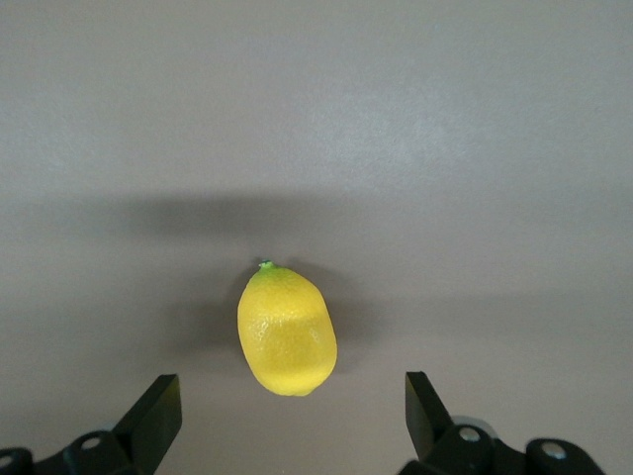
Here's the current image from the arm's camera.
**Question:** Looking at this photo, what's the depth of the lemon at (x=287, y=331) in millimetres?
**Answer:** I'd estimate 229 mm.

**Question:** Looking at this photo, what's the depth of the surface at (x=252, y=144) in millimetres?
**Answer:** I'd estimate 264 mm.

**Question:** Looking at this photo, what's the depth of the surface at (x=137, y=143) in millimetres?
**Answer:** I'd estimate 264 mm.

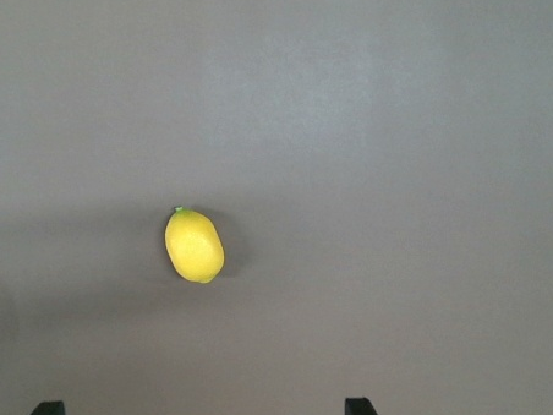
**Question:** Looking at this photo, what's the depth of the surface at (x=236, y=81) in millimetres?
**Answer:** I'd estimate 555 mm.

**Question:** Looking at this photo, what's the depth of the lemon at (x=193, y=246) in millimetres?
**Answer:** I'd estimate 516 mm.

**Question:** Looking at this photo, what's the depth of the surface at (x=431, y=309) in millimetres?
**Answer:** I'd estimate 612 mm.

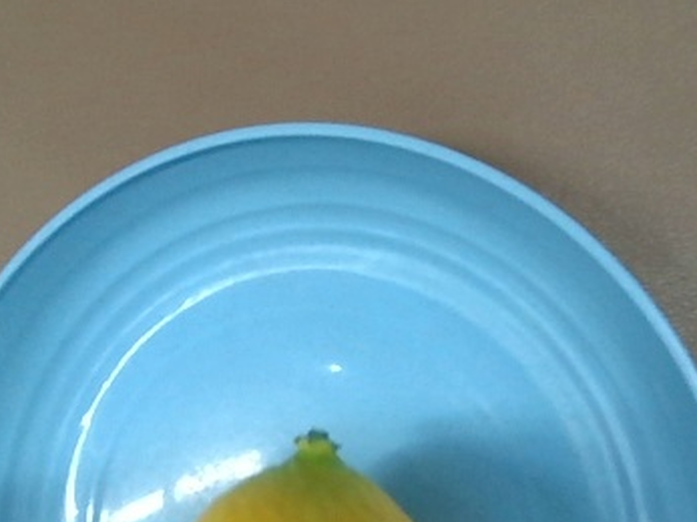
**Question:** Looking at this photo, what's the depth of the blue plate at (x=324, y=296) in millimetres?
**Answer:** I'd estimate 189 mm.

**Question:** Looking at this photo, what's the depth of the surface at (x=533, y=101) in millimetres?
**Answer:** I'd estimate 191 mm.

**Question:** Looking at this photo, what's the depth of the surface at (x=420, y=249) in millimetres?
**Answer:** I'd estimate 178 mm.

